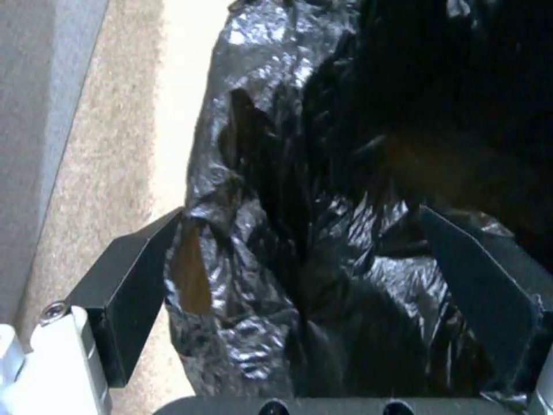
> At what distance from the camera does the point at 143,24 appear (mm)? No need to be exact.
Around 431 millimetres
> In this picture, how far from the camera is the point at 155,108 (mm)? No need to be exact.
Around 410 millimetres
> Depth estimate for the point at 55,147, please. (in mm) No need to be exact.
Around 387 millimetres
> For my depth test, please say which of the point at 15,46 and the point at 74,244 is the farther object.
The point at 74,244
